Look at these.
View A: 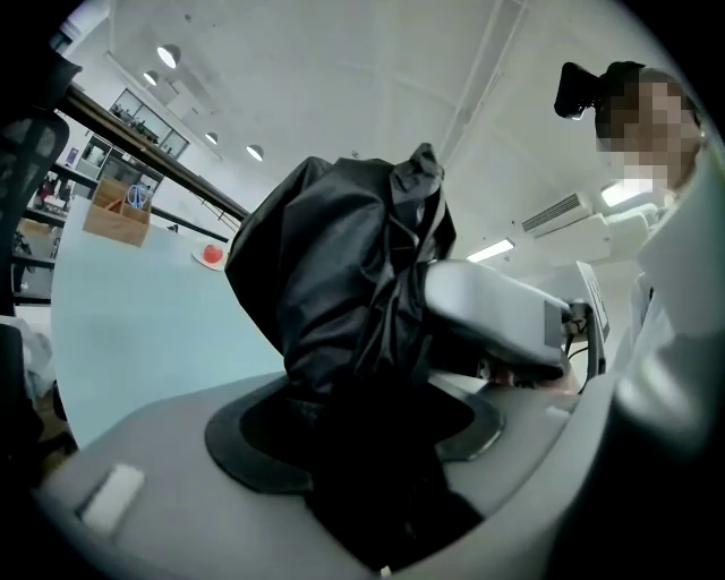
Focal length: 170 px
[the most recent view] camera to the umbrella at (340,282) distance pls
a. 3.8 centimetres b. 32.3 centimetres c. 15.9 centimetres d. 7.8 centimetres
d. 7.8 centimetres
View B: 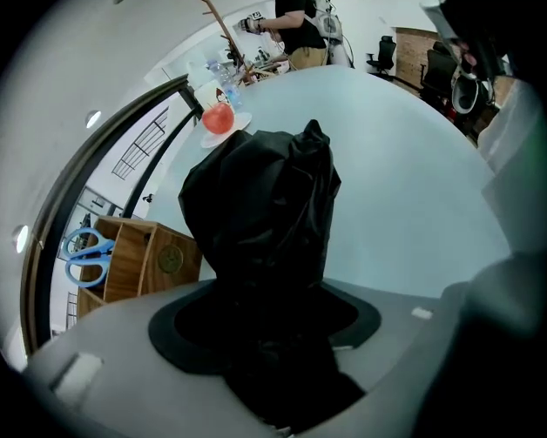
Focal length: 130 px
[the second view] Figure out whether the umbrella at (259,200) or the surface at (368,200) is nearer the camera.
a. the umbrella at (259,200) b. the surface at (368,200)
a. the umbrella at (259,200)
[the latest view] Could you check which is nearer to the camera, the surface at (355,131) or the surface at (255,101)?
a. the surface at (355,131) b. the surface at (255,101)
a. the surface at (355,131)
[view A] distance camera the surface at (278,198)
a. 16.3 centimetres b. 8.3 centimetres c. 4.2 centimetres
b. 8.3 centimetres
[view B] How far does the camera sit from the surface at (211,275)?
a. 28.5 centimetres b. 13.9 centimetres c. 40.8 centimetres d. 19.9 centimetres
b. 13.9 centimetres
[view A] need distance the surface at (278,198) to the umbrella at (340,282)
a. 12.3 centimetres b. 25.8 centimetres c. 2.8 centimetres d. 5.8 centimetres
d. 5.8 centimetres
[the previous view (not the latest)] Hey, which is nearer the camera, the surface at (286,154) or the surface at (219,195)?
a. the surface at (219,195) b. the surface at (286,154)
a. the surface at (219,195)
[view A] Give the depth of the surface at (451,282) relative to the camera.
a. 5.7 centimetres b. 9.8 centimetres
a. 5.7 centimetres
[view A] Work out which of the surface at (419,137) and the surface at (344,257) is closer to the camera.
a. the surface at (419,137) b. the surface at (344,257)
b. the surface at (344,257)
